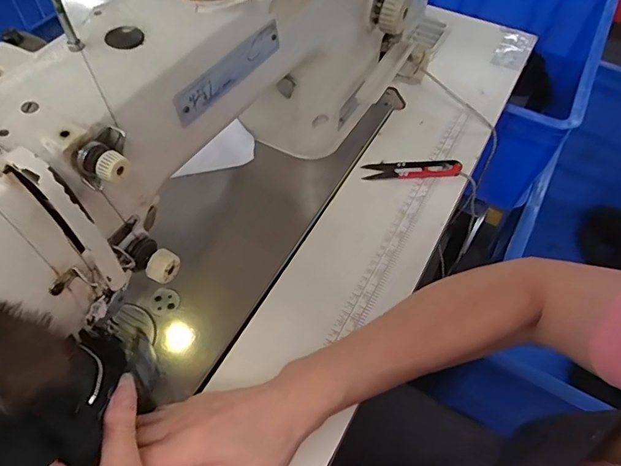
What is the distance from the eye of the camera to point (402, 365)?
13.53 inches

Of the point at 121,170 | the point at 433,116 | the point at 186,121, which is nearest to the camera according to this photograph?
the point at 121,170

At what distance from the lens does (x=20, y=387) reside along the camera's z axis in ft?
0.788

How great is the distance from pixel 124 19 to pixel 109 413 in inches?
9.37

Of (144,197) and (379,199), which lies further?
(379,199)

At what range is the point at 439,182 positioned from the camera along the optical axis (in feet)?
1.649

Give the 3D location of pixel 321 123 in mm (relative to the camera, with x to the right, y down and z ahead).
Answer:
(11, -112, 492)

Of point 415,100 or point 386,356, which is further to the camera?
point 415,100

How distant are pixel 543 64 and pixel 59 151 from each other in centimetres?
111.3

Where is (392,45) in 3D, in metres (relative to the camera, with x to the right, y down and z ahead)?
(0.092, -0.211, 0.539)

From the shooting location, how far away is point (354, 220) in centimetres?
49.2

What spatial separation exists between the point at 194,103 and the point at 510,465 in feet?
1.079

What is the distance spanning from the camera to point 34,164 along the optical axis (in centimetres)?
19.4

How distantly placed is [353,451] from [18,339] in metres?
0.344

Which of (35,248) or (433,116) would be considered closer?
(35,248)

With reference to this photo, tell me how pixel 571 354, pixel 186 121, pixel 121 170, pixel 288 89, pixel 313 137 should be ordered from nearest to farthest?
pixel 121 170, pixel 186 121, pixel 571 354, pixel 288 89, pixel 313 137

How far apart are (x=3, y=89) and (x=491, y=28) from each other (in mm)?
640

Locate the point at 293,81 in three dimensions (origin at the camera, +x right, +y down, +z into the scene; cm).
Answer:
(-1.6, -14.0, 44.5)

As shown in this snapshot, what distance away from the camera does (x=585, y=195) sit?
131.3 cm

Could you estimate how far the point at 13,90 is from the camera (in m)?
0.248

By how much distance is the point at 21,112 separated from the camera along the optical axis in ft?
0.782

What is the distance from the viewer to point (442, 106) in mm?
579

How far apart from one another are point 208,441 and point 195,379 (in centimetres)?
19.8
